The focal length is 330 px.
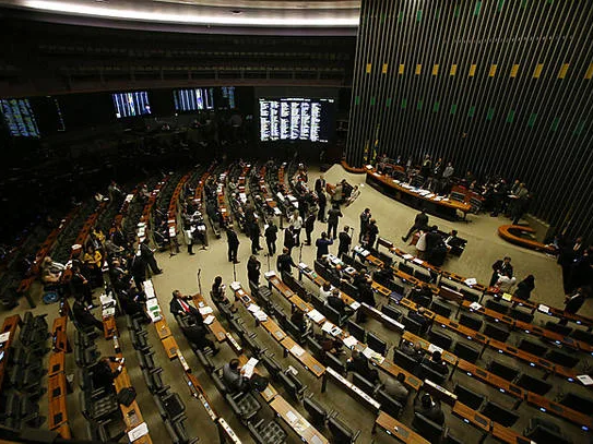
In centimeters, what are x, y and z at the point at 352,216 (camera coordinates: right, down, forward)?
(251, -25, 1488)

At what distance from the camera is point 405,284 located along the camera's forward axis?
389 inches

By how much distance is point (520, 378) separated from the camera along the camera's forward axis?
6725 millimetres

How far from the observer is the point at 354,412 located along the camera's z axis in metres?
6.56

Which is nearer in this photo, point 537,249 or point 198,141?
point 537,249

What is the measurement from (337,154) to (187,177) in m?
9.29

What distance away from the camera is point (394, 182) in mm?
15223

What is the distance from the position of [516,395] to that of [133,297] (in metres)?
8.63

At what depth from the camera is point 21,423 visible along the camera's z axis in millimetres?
5413

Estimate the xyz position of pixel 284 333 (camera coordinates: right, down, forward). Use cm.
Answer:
(-29, 262, 764)

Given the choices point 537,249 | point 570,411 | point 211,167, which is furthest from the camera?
point 211,167

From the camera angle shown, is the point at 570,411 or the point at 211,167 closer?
the point at 570,411

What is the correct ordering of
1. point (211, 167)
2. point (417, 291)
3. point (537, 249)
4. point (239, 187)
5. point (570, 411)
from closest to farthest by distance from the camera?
1. point (570, 411)
2. point (417, 291)
3. point (537, 249)
4. point (239, 187)
5. point (211, 167)

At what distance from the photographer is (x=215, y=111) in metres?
22.8

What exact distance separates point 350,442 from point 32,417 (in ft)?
18.2

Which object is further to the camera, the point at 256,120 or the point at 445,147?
the point at 256,120

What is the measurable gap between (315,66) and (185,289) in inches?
612

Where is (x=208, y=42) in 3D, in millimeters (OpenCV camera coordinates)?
(-5148, -10440, 18666)

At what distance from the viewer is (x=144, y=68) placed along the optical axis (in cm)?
1620

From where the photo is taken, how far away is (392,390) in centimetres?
620

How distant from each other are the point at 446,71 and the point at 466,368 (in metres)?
13.4

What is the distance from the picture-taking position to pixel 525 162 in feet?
44.1

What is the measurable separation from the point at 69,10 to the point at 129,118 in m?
7.07
